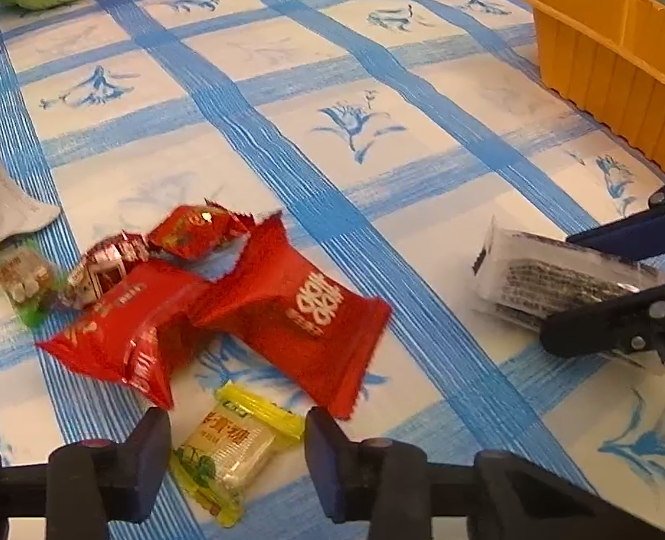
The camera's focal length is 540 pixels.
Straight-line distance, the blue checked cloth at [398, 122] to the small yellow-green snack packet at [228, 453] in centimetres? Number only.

21.2

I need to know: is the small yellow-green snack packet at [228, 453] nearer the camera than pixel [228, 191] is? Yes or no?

Yes.

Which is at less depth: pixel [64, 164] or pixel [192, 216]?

pixel [192, 216]

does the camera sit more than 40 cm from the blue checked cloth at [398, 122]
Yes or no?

No.

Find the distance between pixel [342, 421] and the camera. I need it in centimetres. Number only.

17.4

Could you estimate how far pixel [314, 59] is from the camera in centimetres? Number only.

33.8

